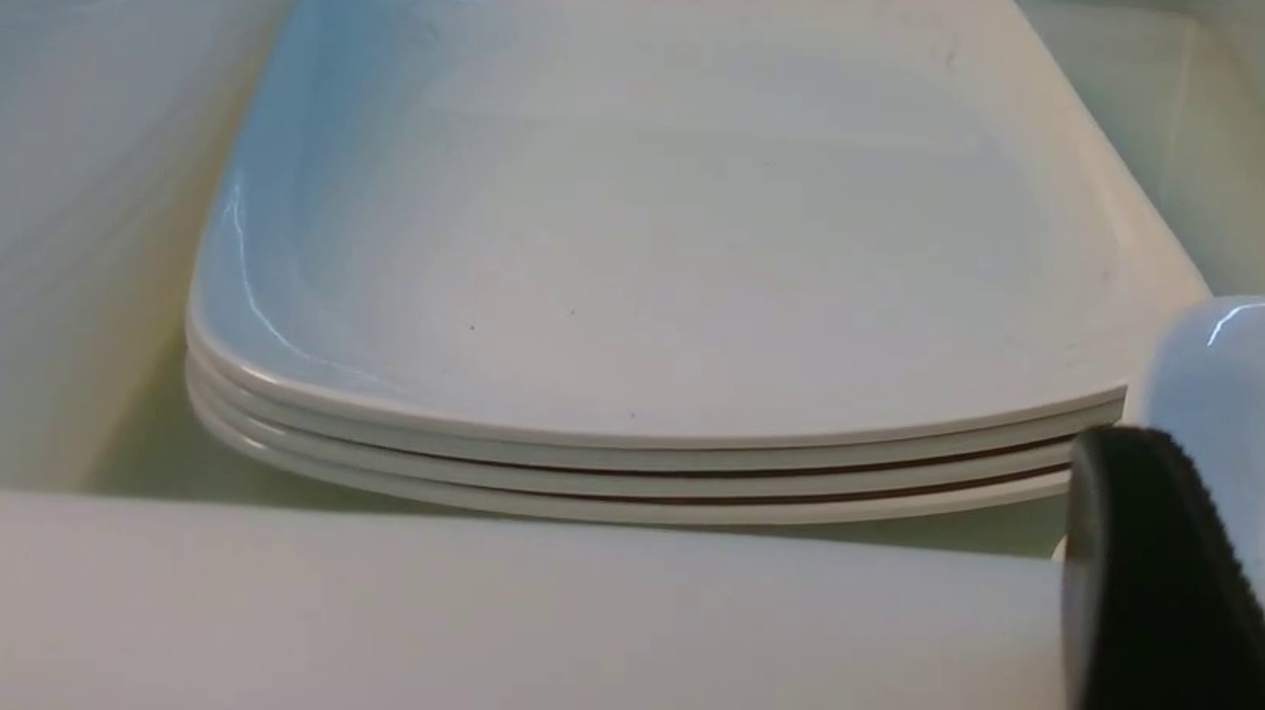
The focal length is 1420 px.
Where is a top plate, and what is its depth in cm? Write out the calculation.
Position in the image: (646, 203)
Opposite edges: (219, 189), (1155, 215)
Span in the image = √((1155 - 219)² + (215 - 189)²) = 936 px
True span ≈ 23.3 cm
Distance from the camera = focal length · true span / span in the image = 1420 · 23.3 / 936 = 35.3 cm
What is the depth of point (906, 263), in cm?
36.4
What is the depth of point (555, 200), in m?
0.38
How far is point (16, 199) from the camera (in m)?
0.29
